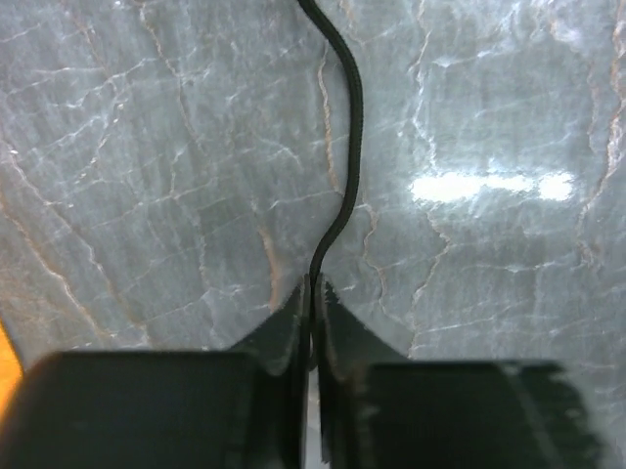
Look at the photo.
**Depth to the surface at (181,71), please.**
around 13.3 centimetres

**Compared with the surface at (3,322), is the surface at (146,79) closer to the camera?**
yes

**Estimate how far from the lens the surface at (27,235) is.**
around 16.1 centimetres

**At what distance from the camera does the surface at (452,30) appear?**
around 11.9 centimetres

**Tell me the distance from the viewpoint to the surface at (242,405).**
around 3.5 centimetres

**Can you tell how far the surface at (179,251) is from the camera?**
around 15.6 centimetres

